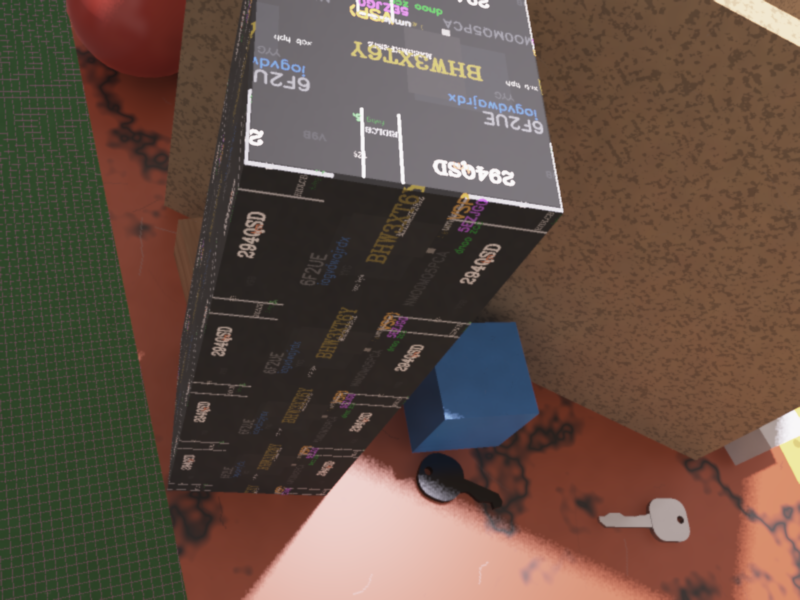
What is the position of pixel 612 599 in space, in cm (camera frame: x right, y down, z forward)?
(9.7, 13.7, 37.1)

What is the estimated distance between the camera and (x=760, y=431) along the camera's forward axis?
40.8 centimetres

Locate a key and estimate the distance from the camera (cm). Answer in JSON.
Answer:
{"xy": [655, 520], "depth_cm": 39.3}

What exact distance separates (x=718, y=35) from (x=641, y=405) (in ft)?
0.687

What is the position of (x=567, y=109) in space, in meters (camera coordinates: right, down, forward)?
(0.056, -0.064, 0.273)

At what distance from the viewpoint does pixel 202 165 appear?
36.2 centimetres

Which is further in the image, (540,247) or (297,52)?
(540,247)

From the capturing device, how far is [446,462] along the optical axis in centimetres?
37.4

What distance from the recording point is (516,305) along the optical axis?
0.368 m

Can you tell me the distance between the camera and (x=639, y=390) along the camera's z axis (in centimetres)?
38.9

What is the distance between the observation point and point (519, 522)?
375mm

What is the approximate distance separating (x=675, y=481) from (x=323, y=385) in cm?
24.3

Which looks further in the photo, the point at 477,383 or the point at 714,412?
the point at 714,412

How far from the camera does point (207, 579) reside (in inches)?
12.67

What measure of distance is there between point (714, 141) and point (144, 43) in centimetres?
26.6

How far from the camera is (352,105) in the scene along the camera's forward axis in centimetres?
16.5

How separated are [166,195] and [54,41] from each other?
1.108 meters

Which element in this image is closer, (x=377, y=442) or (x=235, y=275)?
(x=235, y=275)
